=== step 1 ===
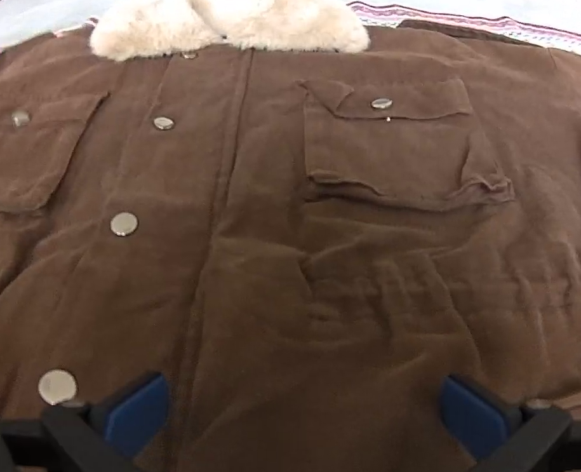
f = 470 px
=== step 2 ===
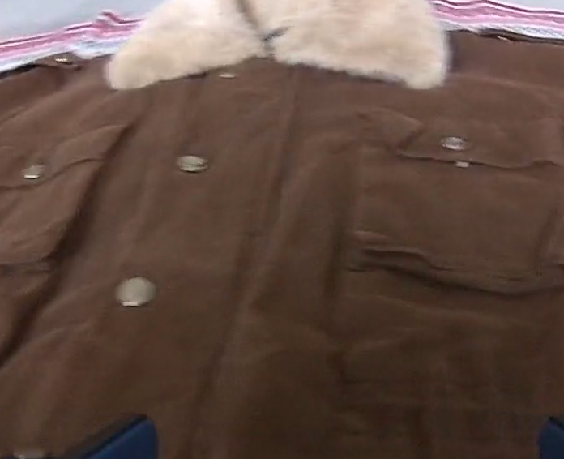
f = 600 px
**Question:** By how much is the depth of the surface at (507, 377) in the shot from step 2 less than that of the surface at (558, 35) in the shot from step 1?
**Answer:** 280 mm

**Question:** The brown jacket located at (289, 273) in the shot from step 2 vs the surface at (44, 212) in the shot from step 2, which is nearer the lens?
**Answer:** the brown jacket located at (289, 273) in the shot from step 2

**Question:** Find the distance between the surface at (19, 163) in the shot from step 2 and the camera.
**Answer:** about 373 mm

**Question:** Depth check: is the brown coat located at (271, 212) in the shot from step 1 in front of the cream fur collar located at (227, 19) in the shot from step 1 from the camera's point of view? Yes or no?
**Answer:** yes

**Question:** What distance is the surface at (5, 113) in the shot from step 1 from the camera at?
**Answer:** about 336 mm

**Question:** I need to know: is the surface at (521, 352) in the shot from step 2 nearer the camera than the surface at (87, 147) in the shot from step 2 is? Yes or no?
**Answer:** yes

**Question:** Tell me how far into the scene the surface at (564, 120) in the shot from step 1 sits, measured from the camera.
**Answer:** about 275 mm

